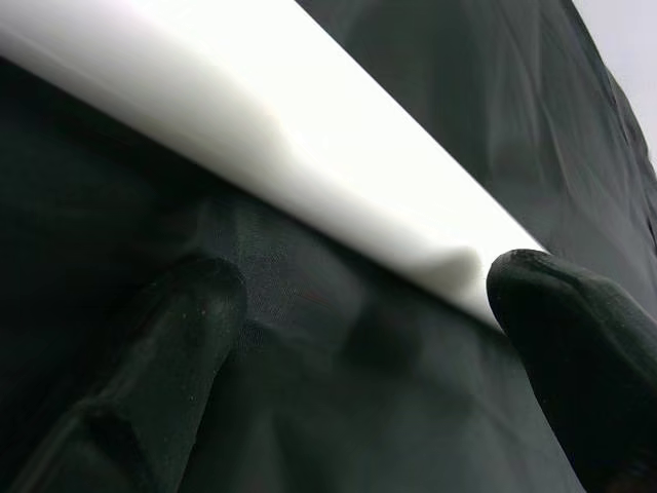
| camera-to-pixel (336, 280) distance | 4.6 inches |
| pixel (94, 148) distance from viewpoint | 3.2 inches |
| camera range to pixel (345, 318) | 4.7 inches |
